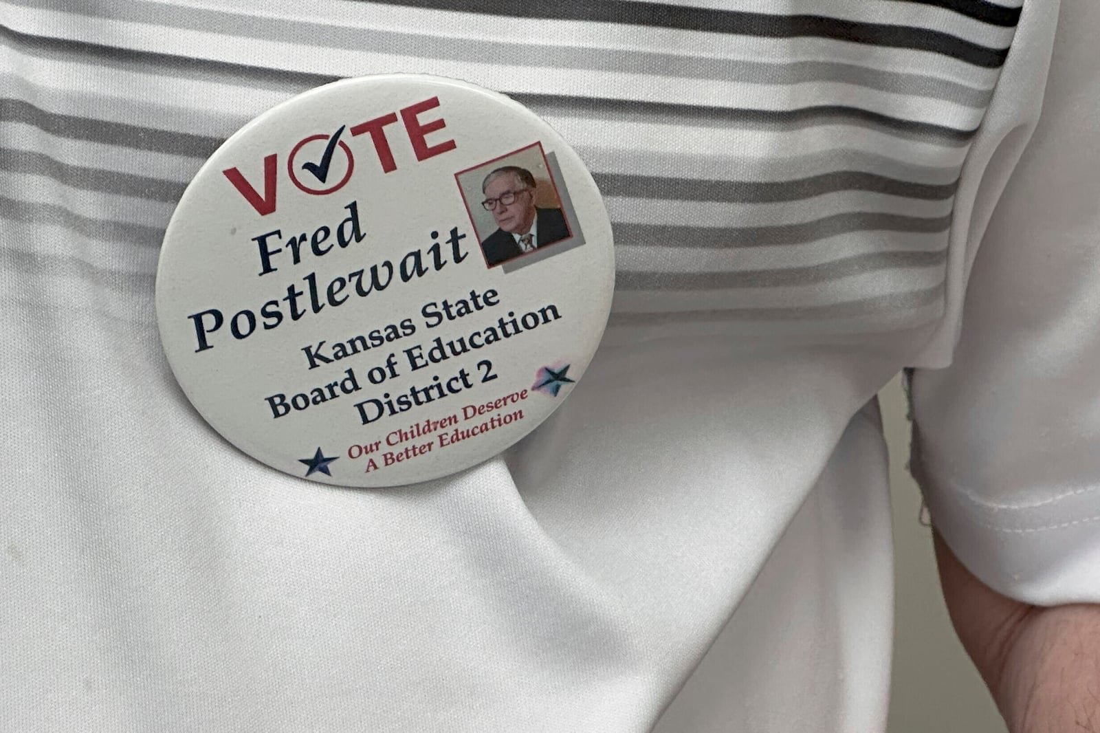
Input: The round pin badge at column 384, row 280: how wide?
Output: Looks like 7.5 centimeters.
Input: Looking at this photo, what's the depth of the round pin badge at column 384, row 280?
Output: The round pin badge at column 384, row 280 sits about 24.7 centimeters away.
